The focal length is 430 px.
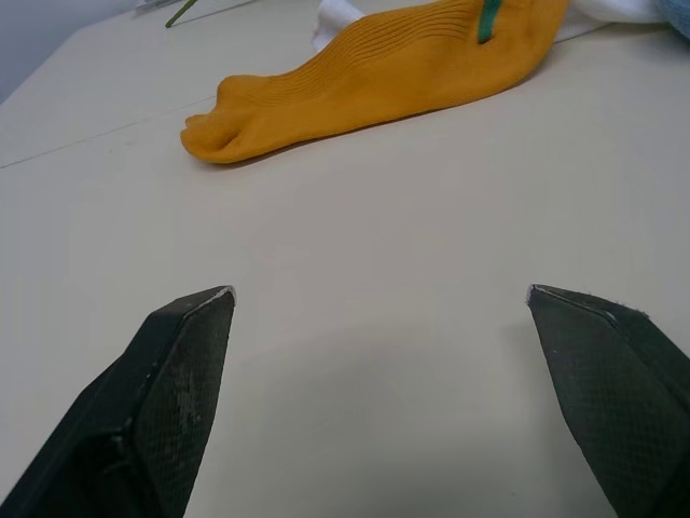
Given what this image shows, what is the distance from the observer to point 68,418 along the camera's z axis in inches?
2.28

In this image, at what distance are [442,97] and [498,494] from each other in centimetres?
19.5

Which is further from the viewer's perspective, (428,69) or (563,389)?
(428,69)

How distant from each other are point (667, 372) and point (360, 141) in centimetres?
17.6

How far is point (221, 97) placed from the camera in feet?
0.882

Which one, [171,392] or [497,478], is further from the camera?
[497,478]

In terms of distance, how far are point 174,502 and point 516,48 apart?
25.5 centimetres

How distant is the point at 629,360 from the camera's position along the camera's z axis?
0.066m

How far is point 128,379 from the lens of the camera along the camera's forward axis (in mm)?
61

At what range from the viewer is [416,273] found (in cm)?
14.6

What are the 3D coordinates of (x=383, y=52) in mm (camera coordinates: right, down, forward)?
(21, -113, 233)

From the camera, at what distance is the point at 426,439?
10.3 centimetres

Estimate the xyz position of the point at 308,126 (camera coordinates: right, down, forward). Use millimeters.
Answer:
(-21, -73, 238)

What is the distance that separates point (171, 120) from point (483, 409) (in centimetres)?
28.9

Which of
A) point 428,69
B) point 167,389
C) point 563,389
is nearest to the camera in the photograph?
point 167,389

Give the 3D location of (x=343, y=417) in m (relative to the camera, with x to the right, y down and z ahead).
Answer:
(-0.001, 0.041, 0.110)

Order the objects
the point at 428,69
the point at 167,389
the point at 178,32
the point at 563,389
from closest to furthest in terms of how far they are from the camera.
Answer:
the point at 167,389 < the point at 563,389 < the point at 428,69 < the point at 178,32

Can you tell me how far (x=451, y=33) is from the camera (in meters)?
0.232

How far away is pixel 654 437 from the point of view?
6.0cm

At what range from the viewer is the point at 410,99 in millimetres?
230

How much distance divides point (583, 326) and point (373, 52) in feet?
0.668

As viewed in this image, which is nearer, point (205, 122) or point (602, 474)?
point (602, 474)

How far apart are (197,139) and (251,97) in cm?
4.5
